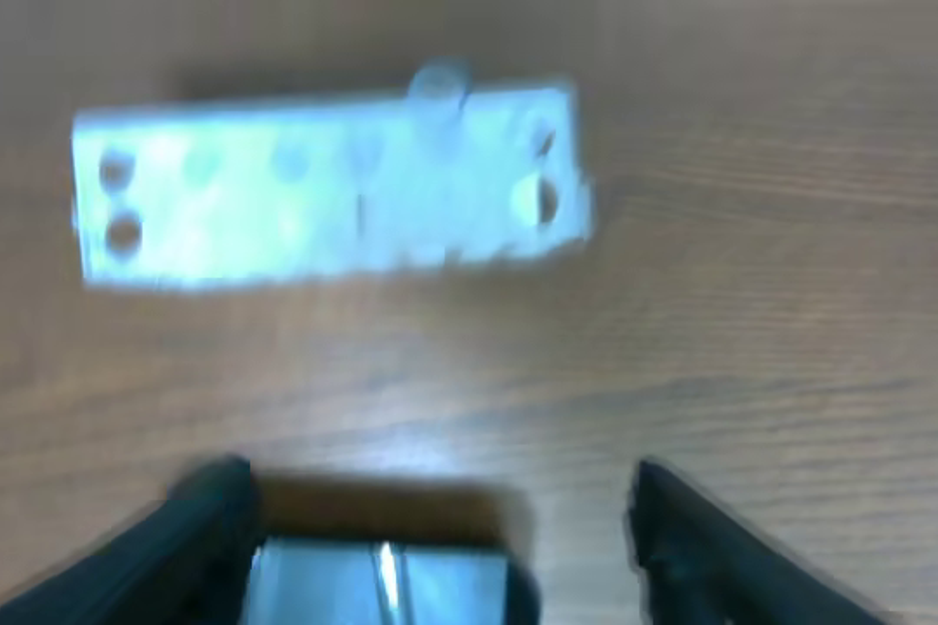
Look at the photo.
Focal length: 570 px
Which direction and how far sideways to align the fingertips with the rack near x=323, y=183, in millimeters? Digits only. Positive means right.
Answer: -45
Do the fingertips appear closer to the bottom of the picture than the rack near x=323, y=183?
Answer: yes
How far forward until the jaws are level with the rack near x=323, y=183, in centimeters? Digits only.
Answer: 13.0
